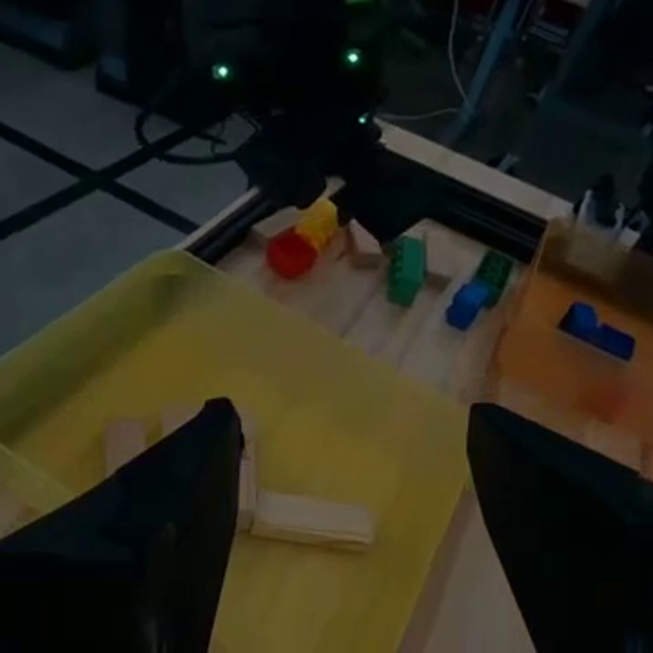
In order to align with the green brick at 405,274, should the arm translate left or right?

Right.

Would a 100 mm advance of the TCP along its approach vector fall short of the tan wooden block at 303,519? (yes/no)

Yes.

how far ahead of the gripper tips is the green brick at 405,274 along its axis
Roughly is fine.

41 cm.

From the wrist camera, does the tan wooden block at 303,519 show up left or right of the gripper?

Left.

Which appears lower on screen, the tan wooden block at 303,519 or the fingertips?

The tan wooden block at 303,519.

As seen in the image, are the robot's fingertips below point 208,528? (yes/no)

No.

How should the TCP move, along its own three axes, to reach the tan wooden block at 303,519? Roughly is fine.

1 cm left; 17 cm down; 19 cm forward.

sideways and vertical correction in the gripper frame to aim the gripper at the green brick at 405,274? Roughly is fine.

7 cm right; 8 cm down.

